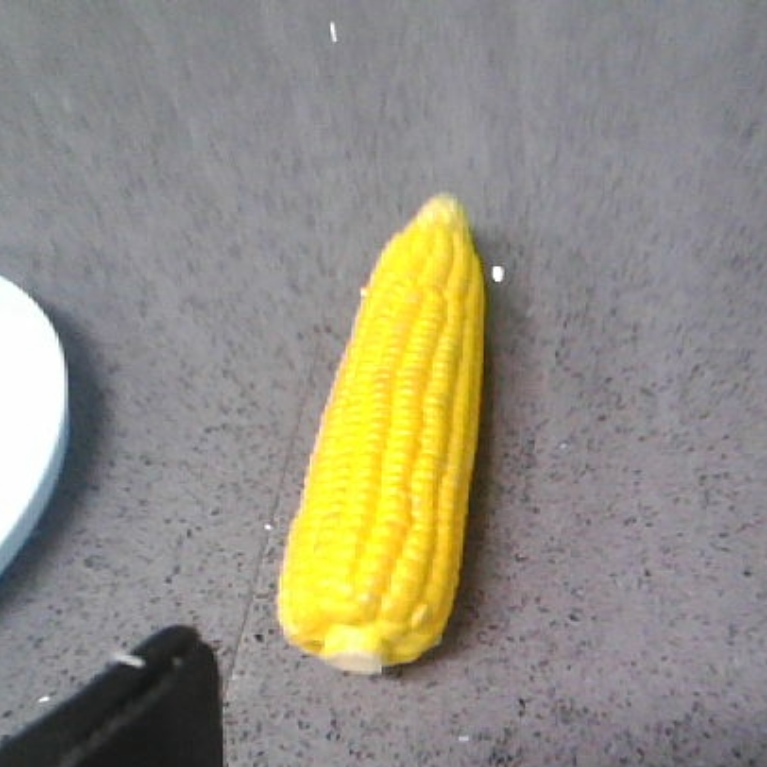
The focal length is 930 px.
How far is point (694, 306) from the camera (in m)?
0.350
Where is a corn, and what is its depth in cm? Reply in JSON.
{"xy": [369, 577], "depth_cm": 24.4}
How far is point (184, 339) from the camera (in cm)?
35.8
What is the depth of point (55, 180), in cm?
41.6
